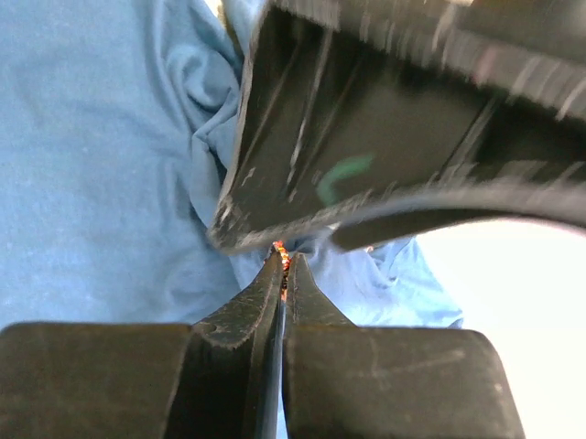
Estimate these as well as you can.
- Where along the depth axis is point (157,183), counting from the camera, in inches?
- 10 inches.
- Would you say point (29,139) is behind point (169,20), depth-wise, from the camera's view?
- No.
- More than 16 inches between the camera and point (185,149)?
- No.
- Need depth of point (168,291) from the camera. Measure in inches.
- 10 inches.
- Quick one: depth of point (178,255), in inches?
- 11 inches.
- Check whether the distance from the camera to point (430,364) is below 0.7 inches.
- No.
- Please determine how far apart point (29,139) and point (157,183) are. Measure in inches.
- 3 inches.
